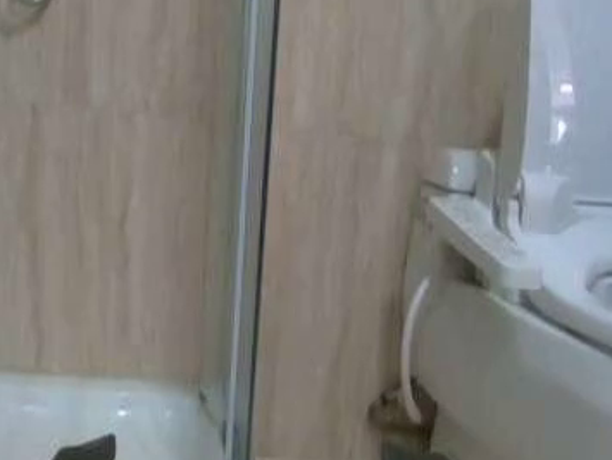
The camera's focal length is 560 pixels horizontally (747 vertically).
1. I need to know if the surface at 187,83 is closer than 80 centimetres to the camera. Yes or no?
no
2. Q: distance between the surface at 593,207 and the surface at 97,369?
approx 98.6 centimetres
3. Could you estimate how far the surface at 135,409 is from the camera?
I'd estimate 113.8 centimetres.
4. Depth estimate for the surface at 97,369, please.
It's 117.0 centimetres away.
5. What depth would a depth sensor at the camera report for the surface at 593,207?
Its depth is about 106.4 centimetres.
